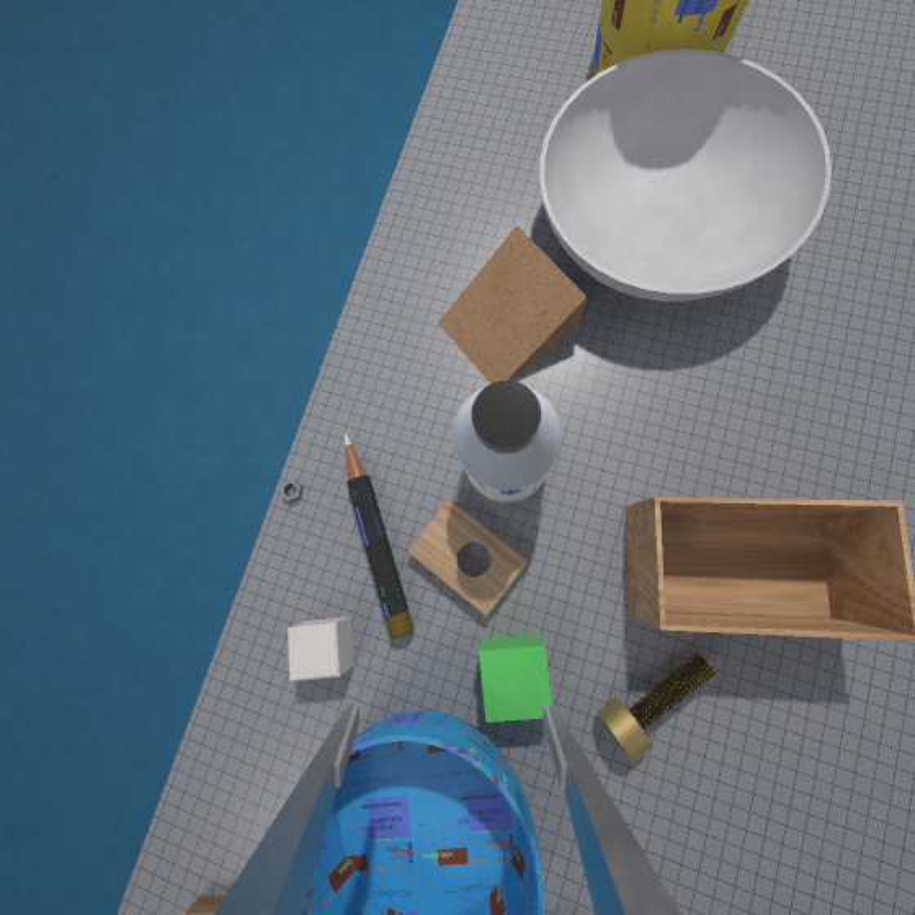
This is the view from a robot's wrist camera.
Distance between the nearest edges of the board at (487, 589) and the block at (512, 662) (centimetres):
1.5
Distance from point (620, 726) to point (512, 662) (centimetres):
6.8
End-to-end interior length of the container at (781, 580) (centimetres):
11.3
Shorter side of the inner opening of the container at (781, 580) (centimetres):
6.1
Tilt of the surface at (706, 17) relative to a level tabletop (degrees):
89
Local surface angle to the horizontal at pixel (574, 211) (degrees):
37
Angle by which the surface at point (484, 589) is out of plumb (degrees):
90
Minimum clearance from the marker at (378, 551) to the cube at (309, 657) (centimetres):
2.3
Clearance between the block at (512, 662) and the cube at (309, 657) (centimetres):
8.4
